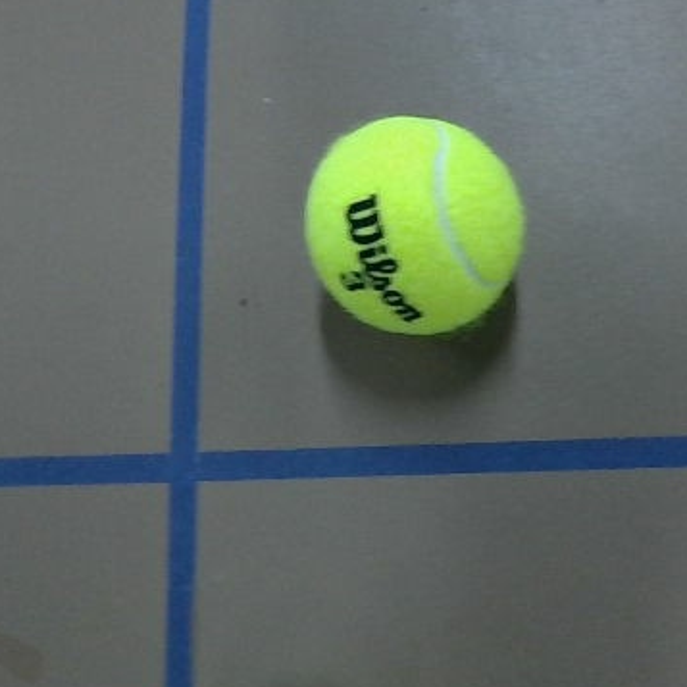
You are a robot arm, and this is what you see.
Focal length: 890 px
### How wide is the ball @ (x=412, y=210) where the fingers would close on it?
Just about 2.6 inches.

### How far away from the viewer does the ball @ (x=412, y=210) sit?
Depth: 10.1 inches.

